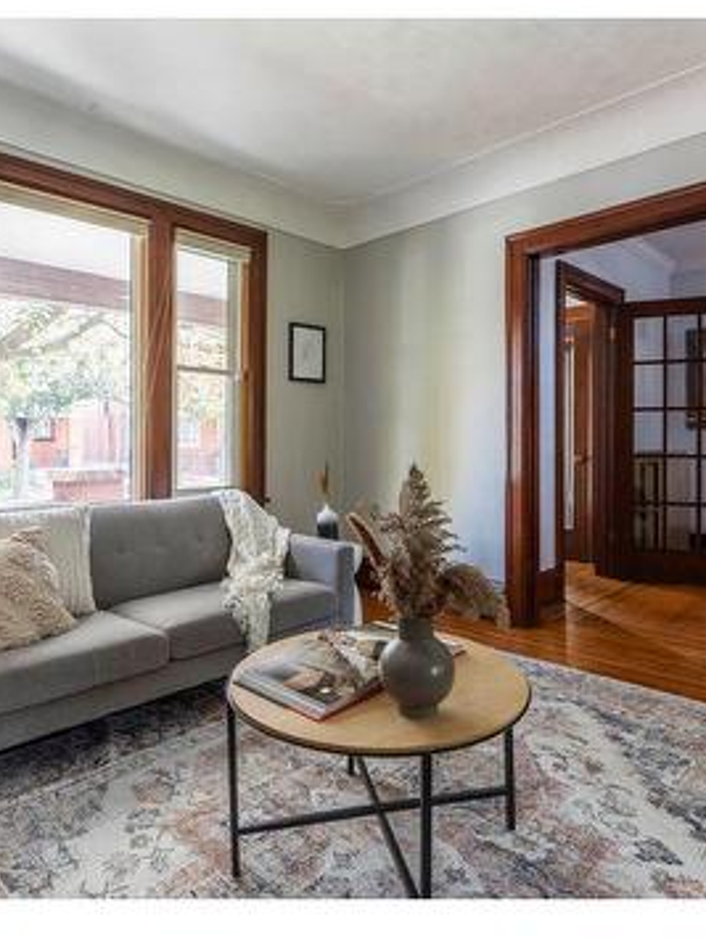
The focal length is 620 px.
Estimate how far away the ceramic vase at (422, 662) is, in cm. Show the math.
Edge pixels: (418, 616), (418, 720)
True size ≈ 24.7 cm
Size in the image = 720 - 616 = 104 px
Distance = focal length * true size / size in the image = 620 * 24.7 / 104 = 147.2 cm
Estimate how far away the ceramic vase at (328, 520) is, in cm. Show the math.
Edge pixels: (326, 501), (328, 540)
True size ≈ 23.5 cm
Size in the image = sqrt((328 - 326)^2 + (540 - 501)^2) = 39 px
Distance = focal length * true size / size in the image = 620 * 23.5 / 39 = 373.6 cm
